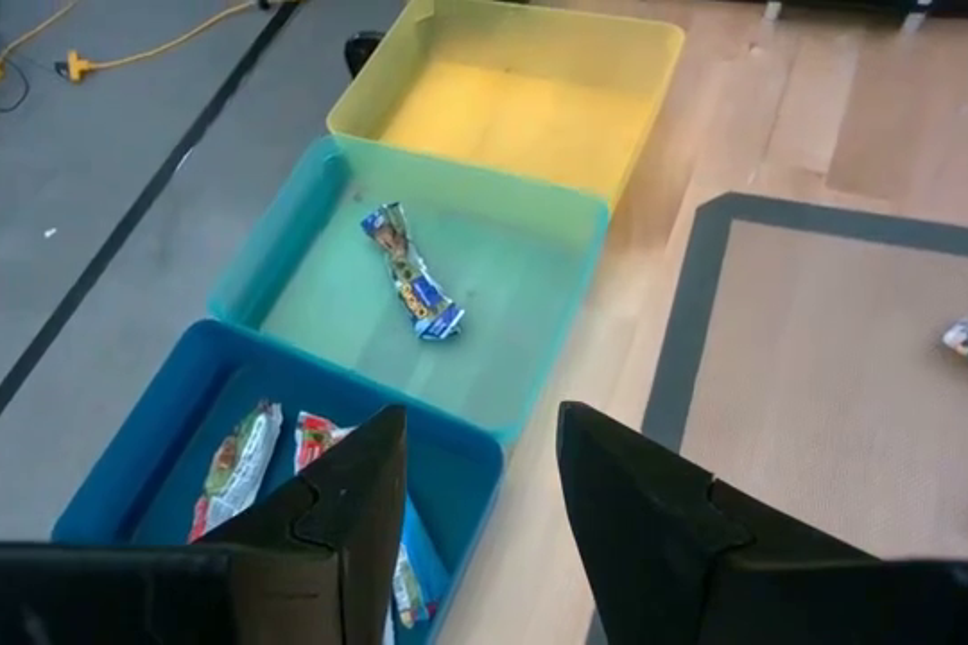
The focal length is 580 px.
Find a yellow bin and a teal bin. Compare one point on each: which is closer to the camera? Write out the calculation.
Yellow bin: pixel (517, 88), depth ≈ 55.8 cm
Teal bin: pixel (508, 232), depth ≈ 47.8 cm
Depths: 47.8 < 55.8
Closer: teal bin
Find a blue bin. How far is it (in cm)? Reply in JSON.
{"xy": [224, 369], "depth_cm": 46.9}
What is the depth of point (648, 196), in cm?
47.5
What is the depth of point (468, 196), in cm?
46.9
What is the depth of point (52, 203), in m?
2.00
